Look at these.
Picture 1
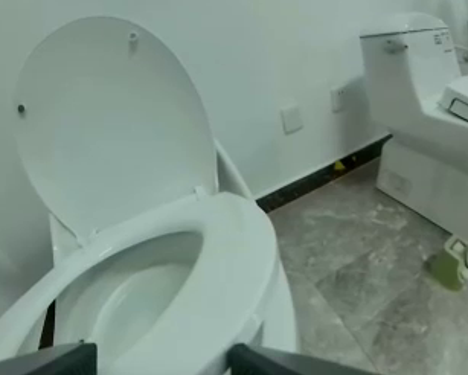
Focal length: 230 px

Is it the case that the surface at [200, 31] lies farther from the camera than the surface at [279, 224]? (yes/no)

No.

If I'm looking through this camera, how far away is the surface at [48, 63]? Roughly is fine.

Roughly 31 centimeters.

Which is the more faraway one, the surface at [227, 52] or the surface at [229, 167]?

The surface at [227, 52].

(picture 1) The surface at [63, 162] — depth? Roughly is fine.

Roughly 36 centimeters.

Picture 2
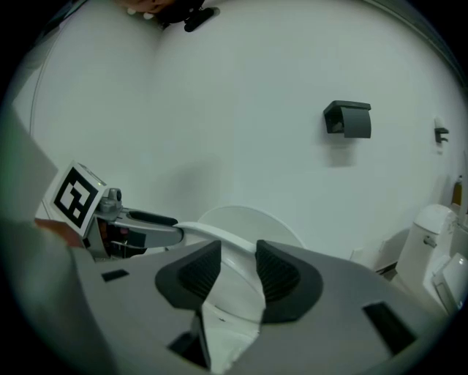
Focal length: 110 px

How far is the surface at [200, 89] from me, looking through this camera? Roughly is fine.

Roughly 46 centimeters.

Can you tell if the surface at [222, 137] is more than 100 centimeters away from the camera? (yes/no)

No.

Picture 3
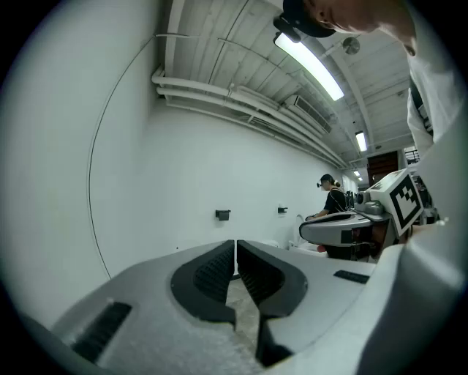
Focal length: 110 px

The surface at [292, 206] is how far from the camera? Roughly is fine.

Roughly 201 centimeters.

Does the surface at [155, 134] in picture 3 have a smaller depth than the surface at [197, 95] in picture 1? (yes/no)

No.

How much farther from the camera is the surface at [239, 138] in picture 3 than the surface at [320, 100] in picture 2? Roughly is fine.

134 centimeters.

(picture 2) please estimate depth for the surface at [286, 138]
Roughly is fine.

Roughly 41 centimeters.

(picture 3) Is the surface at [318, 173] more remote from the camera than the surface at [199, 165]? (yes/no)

Yes.

